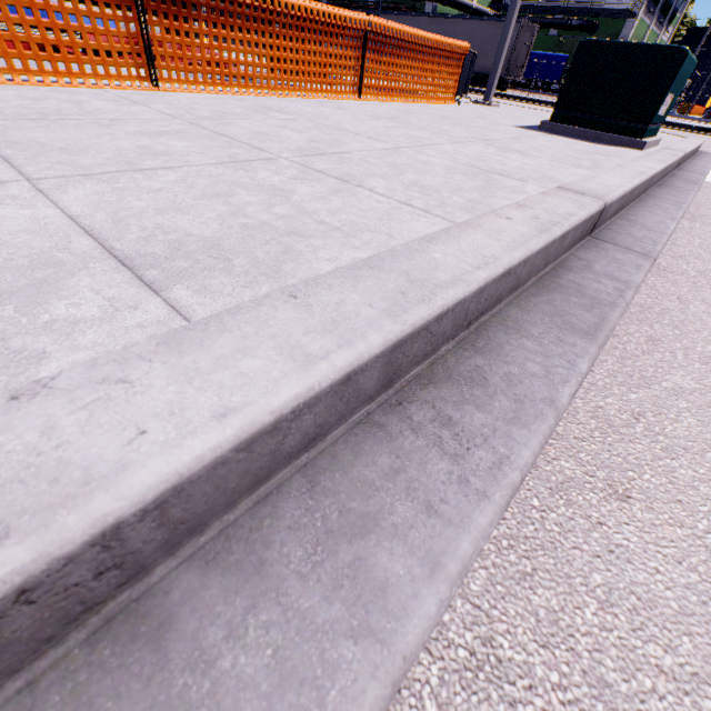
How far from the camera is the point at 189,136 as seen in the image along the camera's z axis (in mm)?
2336

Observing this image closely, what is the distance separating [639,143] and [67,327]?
22.4ft

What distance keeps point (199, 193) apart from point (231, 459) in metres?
1.32

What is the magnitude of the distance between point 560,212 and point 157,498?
2.13 m

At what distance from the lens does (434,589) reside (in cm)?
64

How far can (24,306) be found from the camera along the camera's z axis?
803mm

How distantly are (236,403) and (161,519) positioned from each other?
0.68 feet

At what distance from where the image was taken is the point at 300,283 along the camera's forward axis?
974 mm

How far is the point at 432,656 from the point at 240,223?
1.34 metres

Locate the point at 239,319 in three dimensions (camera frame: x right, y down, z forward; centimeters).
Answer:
(-27, -8, 82)

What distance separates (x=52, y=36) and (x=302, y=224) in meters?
10.5

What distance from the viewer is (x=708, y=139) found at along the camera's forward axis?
13.7 metres

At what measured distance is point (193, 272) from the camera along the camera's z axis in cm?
100

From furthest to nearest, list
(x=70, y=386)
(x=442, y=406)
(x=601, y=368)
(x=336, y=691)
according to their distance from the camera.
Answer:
(x=601, y=368) → (x=442, y=406) → (x=70, y=386) → (x=336, y=691)

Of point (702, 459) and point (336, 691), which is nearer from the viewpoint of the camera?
point (336, 691)

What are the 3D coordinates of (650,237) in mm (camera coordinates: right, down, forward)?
(2052, -823, 2473)

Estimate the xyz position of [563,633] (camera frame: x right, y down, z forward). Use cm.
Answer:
(39, 52, 67)

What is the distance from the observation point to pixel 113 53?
11.4 ft

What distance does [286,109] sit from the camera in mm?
3930

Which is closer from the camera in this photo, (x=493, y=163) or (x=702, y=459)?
(x=702, y=459)

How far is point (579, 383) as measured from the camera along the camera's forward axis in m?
1.16

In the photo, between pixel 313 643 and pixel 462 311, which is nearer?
pixel 313 643

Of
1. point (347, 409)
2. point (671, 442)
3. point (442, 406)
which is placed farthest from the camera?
point (671, 442)
